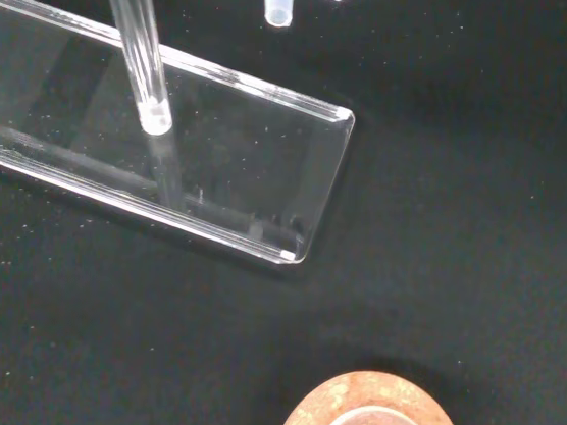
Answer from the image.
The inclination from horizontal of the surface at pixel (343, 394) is 12 degrees.
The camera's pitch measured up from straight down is 24 degrees.
